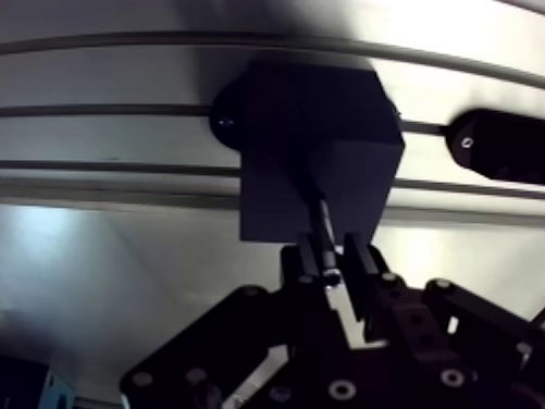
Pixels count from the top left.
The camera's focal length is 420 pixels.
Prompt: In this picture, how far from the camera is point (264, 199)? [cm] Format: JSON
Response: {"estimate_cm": 20.6}

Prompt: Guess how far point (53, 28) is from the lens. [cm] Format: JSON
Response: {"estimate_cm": 20.5}

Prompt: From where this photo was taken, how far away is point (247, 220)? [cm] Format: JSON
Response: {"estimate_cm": 21.8}

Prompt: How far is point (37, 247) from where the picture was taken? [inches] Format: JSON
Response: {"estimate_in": 13.5}

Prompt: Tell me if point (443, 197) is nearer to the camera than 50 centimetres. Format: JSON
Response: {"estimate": true}

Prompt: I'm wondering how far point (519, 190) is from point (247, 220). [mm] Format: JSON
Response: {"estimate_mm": 229}

